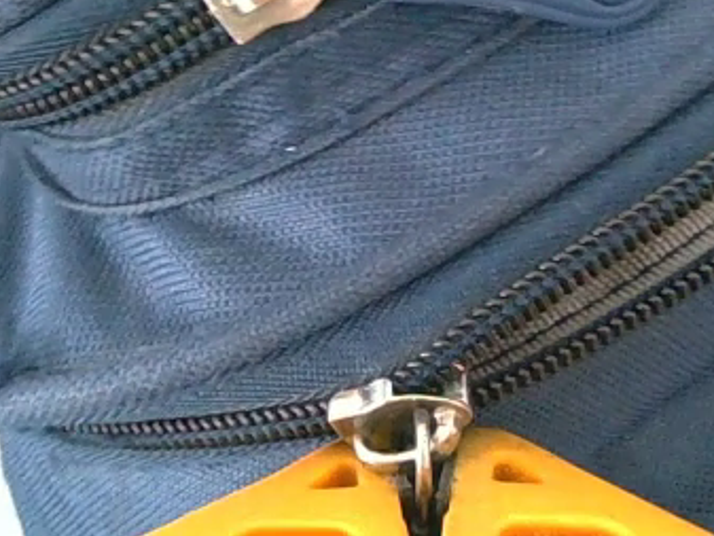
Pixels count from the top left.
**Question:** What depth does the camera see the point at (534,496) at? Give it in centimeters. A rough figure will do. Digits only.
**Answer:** 8

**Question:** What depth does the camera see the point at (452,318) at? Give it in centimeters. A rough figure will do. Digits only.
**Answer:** 9

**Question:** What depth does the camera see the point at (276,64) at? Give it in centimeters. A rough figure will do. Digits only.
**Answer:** 10

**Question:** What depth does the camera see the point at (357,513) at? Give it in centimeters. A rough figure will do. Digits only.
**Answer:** 8

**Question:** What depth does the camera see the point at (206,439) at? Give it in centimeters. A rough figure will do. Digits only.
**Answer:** 10

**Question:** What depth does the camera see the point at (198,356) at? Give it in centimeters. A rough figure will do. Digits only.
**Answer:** 10

